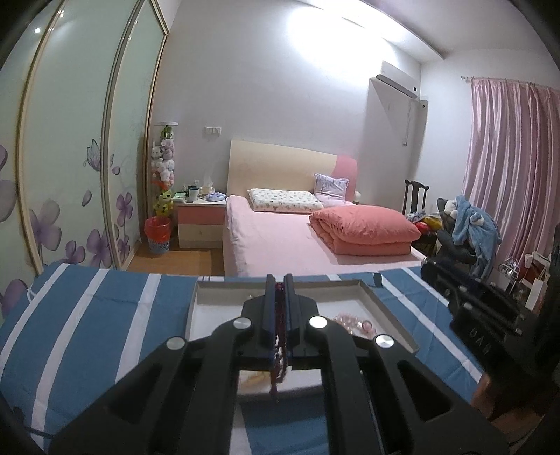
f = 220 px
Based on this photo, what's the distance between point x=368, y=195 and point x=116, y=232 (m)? 2.82 m.
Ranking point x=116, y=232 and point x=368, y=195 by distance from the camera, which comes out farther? Point x=368, y=195.
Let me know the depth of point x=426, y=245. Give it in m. 2.11 m.
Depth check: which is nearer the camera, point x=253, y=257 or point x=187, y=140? Point x=253, y=257.
